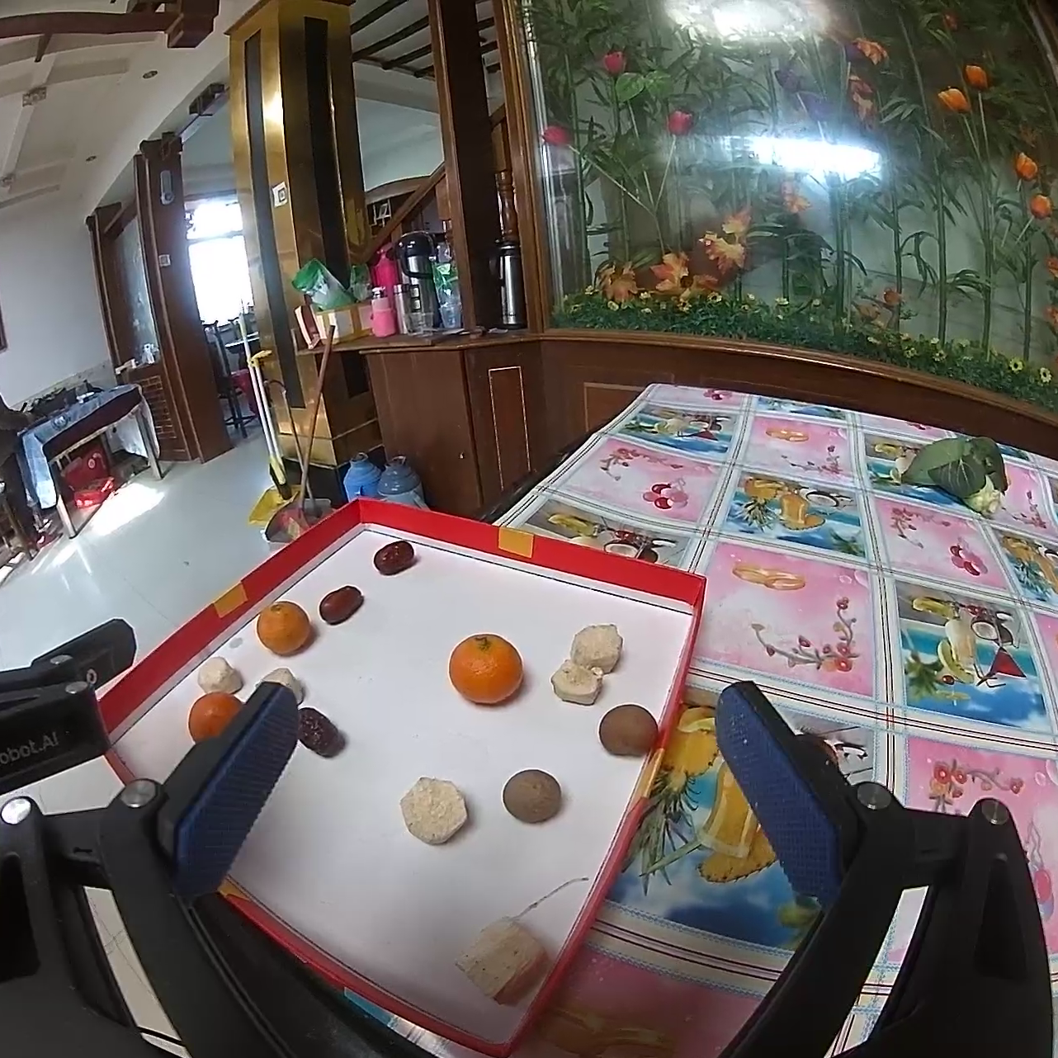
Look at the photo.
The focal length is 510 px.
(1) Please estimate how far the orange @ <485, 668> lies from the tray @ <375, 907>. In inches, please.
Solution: 5
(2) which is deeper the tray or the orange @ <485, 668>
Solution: orange
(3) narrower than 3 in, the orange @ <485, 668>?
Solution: yes
